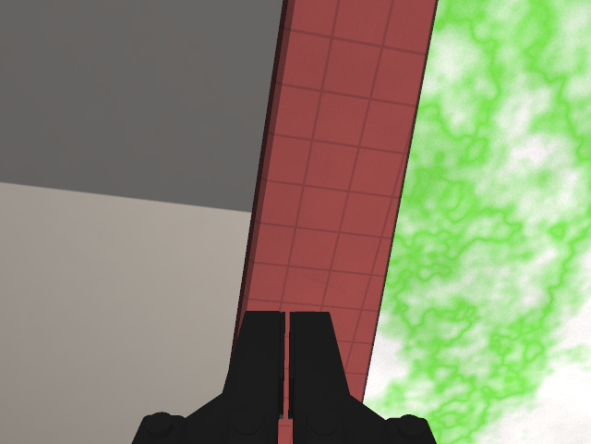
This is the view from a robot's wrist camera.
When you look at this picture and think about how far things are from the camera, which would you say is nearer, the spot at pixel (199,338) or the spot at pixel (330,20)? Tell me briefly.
The spot at pixel (330,20) sits closer.
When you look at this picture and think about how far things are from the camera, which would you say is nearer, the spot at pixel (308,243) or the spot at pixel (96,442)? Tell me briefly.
The spot at pixel (308,243) sits closer.
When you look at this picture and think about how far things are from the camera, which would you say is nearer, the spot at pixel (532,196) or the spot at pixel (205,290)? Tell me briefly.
The spot at pixel (532,196) sits closer.
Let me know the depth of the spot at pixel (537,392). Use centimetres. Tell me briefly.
I'd say 23.0 centimeters.
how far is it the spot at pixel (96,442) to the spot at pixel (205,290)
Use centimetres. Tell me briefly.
The distance is about 58.0 centimeters.
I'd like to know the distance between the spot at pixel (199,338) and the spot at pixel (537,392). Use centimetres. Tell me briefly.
The distance is about 106.5 centimeters.
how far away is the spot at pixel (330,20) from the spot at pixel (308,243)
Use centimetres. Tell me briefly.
Around 7.9 centimeters.
